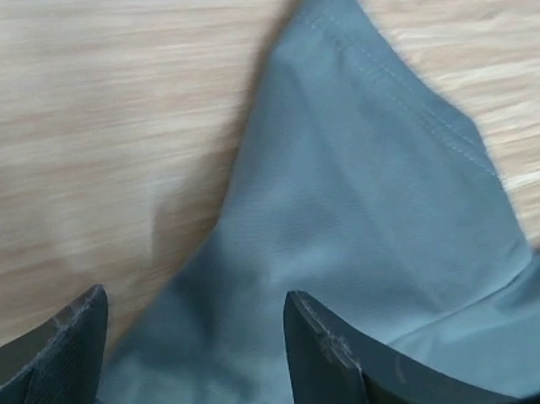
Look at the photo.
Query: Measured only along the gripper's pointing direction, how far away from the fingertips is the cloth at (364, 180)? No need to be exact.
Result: 6 cm or so.
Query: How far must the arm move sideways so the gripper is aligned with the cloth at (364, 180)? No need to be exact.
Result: Roughly 6 cm right for the cloth at (364, 180).
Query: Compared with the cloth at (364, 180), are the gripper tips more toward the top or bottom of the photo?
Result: The gripper tips are nearer the bottom of the photo than the cloth at (364, 180).
